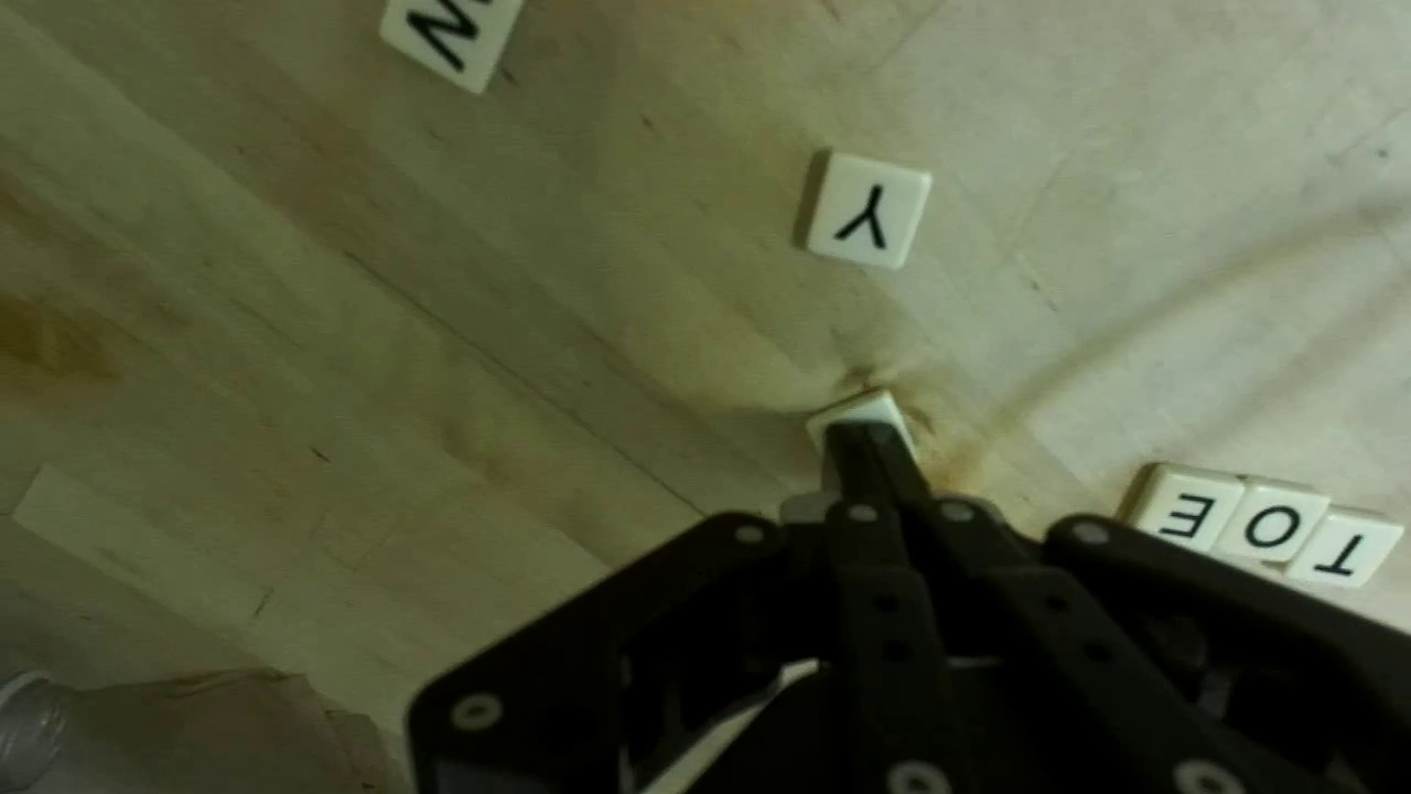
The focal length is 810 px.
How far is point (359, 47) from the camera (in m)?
0.14
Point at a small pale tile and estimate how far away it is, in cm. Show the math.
Position in the image: (874, 191)
Edge pixels: (857, 263), (881, 162)
Apparent span = √((881 − 857)² + (263 − 162)²) = 104 px
Physical span ≈ 1.8 cm
Depth = focal length × physical span / apparent span = 810 × 1.8 / 104 = 14.0 cm
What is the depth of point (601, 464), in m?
0.18
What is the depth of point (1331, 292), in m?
0.15
